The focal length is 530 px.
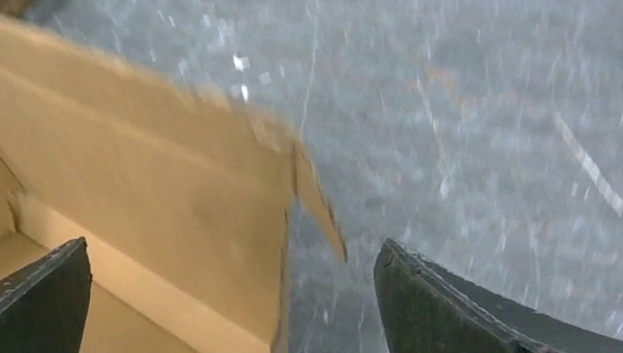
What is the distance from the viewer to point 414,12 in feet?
1.28

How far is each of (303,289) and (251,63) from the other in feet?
0.53

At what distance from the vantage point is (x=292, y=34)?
1.247 feet

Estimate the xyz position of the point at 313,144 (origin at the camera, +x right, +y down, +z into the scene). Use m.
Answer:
(0.000, -0.021, 0.345)

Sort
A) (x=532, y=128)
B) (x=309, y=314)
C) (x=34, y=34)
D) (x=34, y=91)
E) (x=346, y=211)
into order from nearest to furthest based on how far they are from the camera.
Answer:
1. (x=34, y=34)
2. (x=34, y=91)
3. (x=309, y=314)
4. (x=346, y=211)
5. (x=532, y=128)

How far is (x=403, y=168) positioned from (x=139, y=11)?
8.89 inches

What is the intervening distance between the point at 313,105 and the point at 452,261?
0.431 feet

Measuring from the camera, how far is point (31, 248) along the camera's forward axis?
302 millimetres

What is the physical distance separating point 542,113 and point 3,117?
1.040ft

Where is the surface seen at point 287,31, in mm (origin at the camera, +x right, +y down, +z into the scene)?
(-18, -104, 381)

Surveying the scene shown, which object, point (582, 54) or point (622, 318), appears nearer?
point (622, 318)

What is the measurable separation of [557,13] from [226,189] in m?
0.32

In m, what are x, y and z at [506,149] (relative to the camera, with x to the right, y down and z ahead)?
(0.120, -0.017, 0.349)

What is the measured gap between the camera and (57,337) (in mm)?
112

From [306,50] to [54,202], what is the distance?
0.651 feet

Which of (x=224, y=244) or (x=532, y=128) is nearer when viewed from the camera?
(x=224, y=244)

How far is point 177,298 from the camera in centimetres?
27.0

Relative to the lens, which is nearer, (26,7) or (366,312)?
(366,312)

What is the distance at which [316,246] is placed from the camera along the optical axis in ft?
1.04

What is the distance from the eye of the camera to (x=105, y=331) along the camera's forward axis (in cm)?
25.9

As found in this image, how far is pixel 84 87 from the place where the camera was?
0.536 feet

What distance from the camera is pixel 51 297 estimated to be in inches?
4.30

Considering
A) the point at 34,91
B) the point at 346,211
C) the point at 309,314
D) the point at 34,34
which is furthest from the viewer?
the point at 346,211
